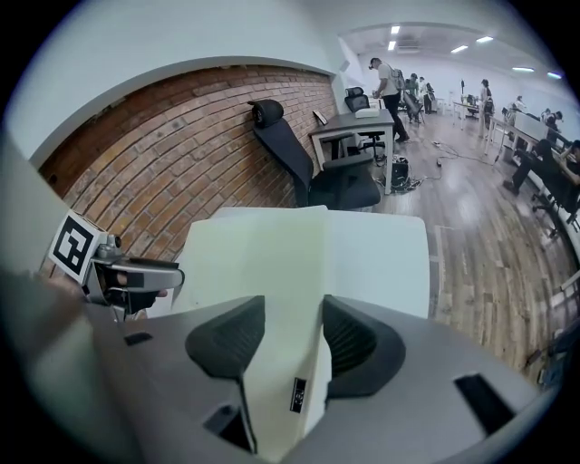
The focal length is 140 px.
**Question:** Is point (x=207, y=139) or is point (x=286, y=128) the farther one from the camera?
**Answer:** It would be point (x=286, y=128).

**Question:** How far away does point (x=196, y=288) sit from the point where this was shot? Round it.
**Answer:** Depth: 0.14 m.

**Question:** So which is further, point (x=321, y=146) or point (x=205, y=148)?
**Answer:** I'd go with point (x=321, y=146).

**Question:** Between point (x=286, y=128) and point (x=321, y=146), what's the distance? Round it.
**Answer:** I'd say 0.59 m.

